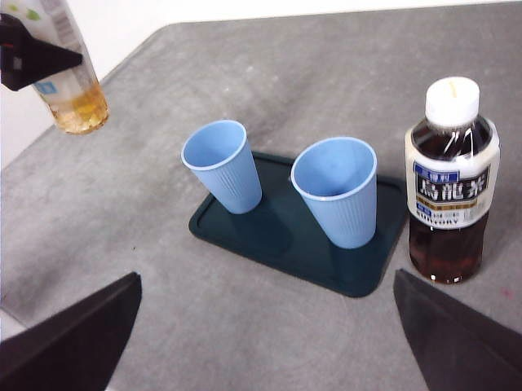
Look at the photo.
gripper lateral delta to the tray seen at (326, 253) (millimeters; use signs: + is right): +67
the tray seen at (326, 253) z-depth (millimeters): 418
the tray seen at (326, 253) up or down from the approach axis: down
